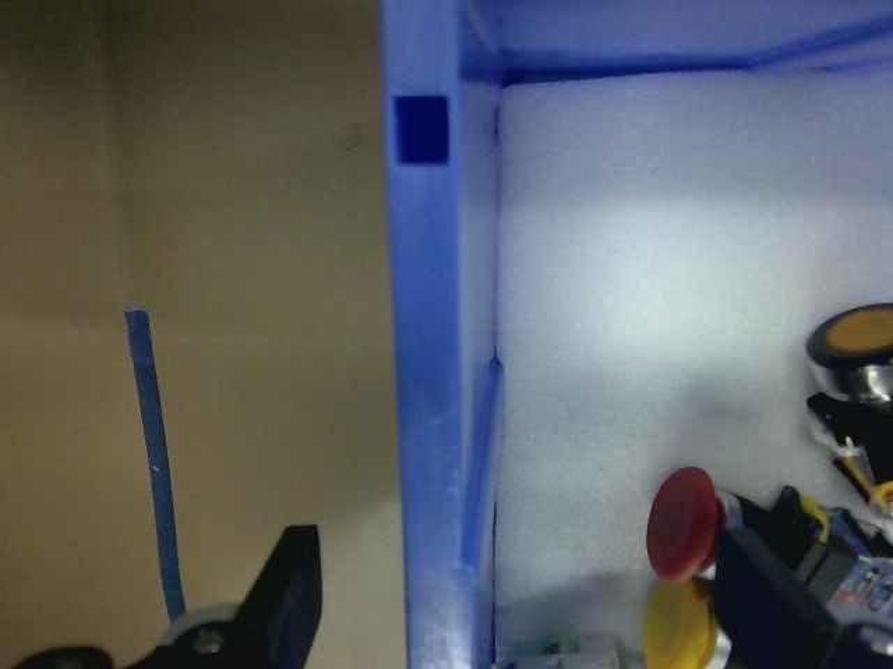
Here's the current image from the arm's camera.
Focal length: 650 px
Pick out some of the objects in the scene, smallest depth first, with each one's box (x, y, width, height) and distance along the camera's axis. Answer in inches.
yellow round cap: [826, 308, 67, 46], 7.5 in
white foam sheet: [497, 72, 396, 584], 8.2 in
red round cap: [646, 467, 78, 117], 8.2 in
yellow round cap: [645, 580, 74, 89], 8.4 in
blue tape strip: [126, 309, 60, 311], 10.8 in

